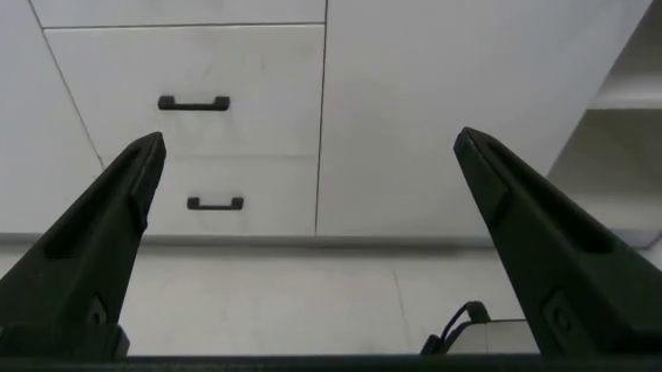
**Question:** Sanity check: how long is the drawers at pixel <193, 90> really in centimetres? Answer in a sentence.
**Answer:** The longest measurement of the drawers at pixel <193, 90> is around 36.3 centimetres.

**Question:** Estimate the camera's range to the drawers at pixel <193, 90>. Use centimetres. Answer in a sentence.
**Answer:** The distance between the camera and the drawers at pixel <193, 90> comes out to 55.7 centimetres.

